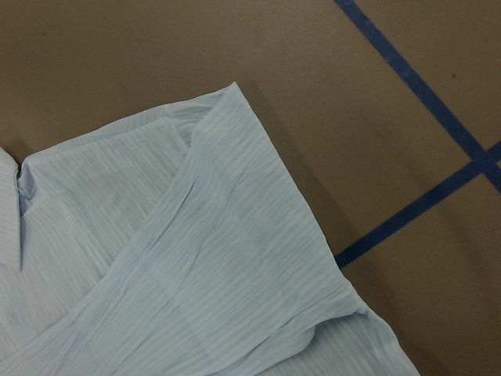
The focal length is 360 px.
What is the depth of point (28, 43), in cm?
34.6
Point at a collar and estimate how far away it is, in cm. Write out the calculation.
Location: (9, 199)
Opposite edges: (10, 156), (10, 267)
Apparent size = 267 − 156 = 111 px
True size ≈ 10.6 cm
Distance = focal length × true size / apparent size = 360 × 10.6 / 111 = 34.4 cm
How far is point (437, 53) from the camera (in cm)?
24.9
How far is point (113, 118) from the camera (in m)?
0.319
